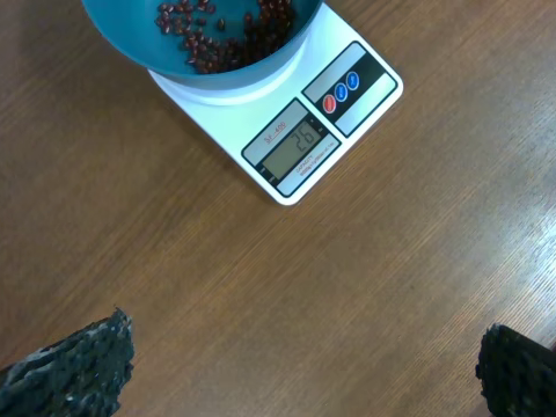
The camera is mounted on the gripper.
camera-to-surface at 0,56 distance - 14.4 inches.
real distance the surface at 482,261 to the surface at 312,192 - 6.3 inches.
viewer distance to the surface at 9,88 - 14.2 inches.
